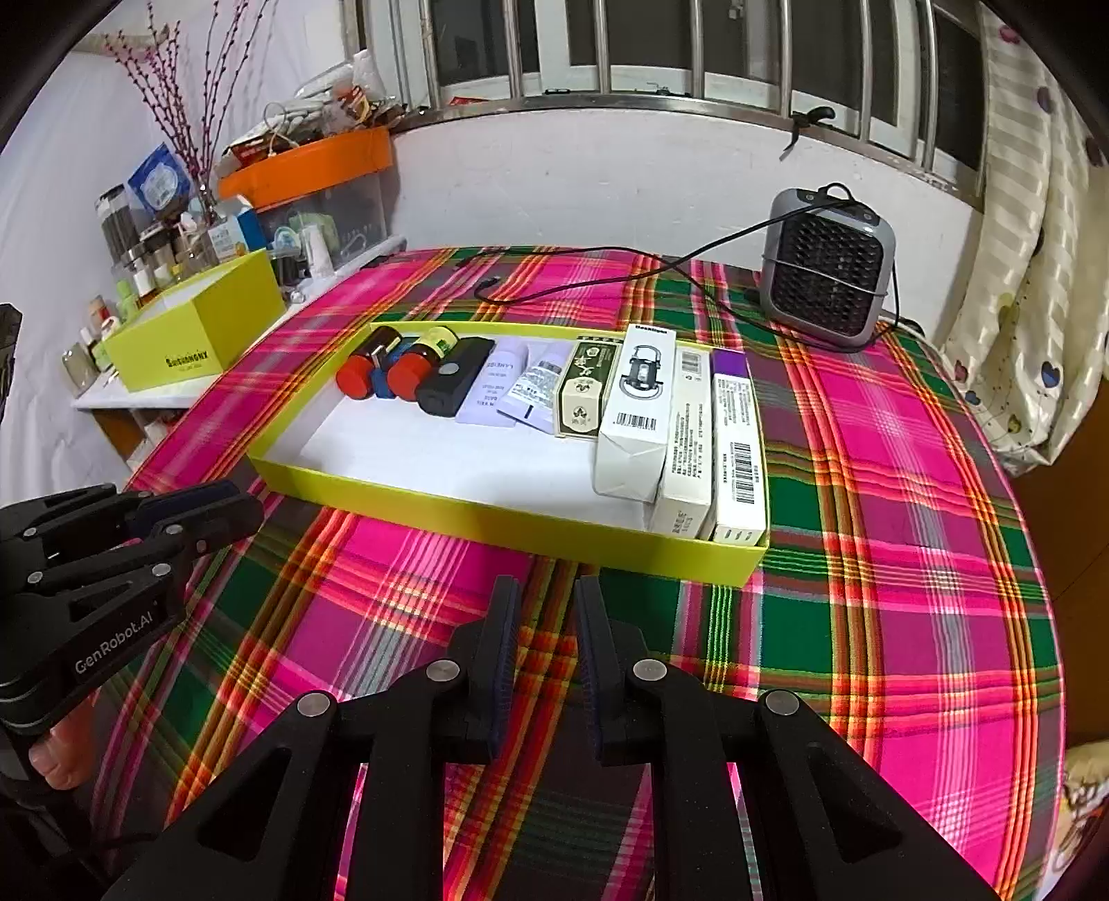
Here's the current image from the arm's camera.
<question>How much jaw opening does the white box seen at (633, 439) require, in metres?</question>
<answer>0.029</answer>
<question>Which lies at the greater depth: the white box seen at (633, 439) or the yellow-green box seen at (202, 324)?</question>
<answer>yellow-green box</answer>
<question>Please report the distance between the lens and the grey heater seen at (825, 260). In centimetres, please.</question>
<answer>27.4</answer>
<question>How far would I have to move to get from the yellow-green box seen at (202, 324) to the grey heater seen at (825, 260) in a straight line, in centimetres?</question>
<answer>60.5</answer>
